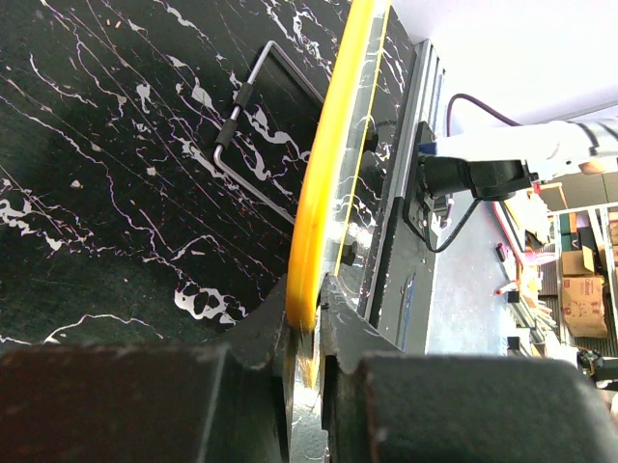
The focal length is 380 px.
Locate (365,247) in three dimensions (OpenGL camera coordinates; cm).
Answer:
(6.5, -1.5, -44.4)

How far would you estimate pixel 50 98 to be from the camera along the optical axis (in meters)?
0.216

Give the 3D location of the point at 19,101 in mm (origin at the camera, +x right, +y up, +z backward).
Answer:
(-160, 73, -204)

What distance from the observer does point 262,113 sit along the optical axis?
0.344 m

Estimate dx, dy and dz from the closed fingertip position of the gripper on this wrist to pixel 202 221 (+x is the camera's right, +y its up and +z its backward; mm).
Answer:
(-79, 29, -132)

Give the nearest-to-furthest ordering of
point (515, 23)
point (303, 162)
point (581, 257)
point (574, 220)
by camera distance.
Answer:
point (303, 162), point (515, 23), point (581, 257), point (574, 220)

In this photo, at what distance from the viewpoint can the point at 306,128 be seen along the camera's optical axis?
39.1 cm

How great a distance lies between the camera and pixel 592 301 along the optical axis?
3.230 metres

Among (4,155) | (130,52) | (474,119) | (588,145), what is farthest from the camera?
(474,119)

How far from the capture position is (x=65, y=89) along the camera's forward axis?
222mm

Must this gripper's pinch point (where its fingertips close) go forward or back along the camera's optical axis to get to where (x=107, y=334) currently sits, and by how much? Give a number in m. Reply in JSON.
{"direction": "forward", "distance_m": 0.071}

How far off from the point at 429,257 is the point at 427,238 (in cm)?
3.0

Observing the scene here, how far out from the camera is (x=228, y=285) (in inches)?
11.42

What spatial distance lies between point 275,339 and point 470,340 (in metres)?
0.656

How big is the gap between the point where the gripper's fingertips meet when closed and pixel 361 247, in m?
0.294

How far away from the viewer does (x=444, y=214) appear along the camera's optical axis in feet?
1.996

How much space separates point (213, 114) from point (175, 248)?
4.55 inches

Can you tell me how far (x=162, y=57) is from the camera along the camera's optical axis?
274 mm

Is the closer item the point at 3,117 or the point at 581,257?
the point at 3,117

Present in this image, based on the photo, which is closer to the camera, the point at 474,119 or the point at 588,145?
the point at 588,145

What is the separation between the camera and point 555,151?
1.427ft

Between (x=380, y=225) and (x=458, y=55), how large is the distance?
446 mm

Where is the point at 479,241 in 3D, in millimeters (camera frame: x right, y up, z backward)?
(343, -14, -762)

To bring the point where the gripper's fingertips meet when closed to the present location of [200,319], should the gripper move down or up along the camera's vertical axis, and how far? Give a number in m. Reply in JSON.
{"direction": "down", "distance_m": 0.041}

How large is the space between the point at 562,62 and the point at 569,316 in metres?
3.346

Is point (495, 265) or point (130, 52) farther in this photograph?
point (495, 265)

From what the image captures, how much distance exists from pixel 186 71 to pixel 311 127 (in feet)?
0.479
